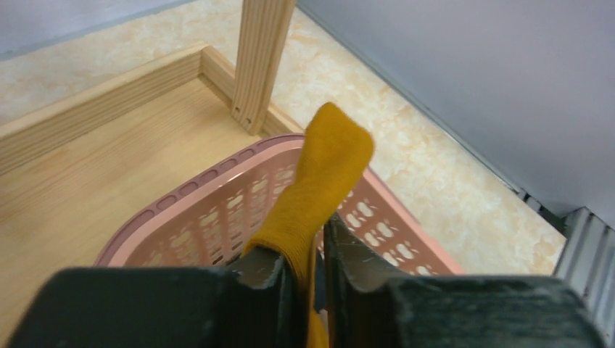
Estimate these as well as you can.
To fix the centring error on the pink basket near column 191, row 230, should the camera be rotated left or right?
left

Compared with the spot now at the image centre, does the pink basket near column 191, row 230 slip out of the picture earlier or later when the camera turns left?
later

